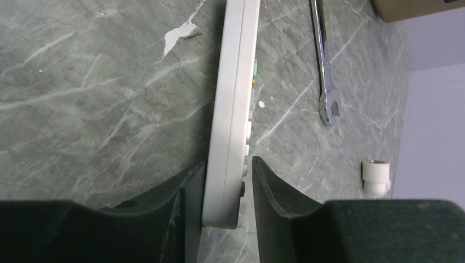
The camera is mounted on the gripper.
(1) How far apart are the jaw tips and the steel wrench at pixel 330,101?
Solution: about 17.4 cm
(2) Tell me how far the end effector's fingertips are from the slim white rectangular remote control at pixel 226,168.
Solution: about 2.2 cm
